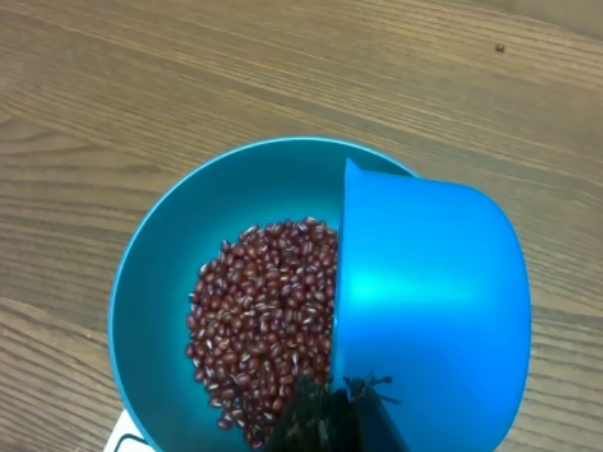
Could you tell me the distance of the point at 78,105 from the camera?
1.261ft

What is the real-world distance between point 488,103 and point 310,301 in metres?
0.234

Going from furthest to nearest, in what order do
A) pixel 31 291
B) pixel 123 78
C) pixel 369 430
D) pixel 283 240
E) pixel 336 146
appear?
pixel 123 78, pixel 31 291, pixel 283 240, pixel 336 146, pixel 369 430

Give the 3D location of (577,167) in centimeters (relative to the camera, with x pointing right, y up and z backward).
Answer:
(21.2, 4.5, -35.8)

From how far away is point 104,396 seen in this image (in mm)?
300

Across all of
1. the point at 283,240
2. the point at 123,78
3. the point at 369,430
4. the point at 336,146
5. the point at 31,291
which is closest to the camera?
the point at 369,430

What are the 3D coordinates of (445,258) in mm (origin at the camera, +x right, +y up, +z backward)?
(32, -7, -105)

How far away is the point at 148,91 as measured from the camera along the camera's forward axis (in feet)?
1.276

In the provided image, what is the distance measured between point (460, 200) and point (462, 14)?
364mm

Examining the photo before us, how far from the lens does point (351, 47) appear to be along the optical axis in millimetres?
406

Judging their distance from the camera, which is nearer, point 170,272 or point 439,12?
point 170,272

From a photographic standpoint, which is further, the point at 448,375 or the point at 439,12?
the point at 439,12

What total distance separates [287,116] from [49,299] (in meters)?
0.205

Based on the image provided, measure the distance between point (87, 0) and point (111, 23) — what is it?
1.33 inches

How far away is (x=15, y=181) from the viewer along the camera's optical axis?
0.358 metres

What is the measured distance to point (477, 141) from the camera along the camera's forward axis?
14.51 inches

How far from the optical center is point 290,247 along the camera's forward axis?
278mm

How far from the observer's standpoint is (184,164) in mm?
363

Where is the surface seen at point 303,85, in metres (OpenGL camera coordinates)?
(0.002, 0.111, -0.390)

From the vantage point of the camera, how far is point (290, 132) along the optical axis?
37.3 centimetres

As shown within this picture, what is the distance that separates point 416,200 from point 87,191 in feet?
0.967

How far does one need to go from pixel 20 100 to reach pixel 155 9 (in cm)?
12.9

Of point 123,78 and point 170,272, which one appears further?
point 123,78
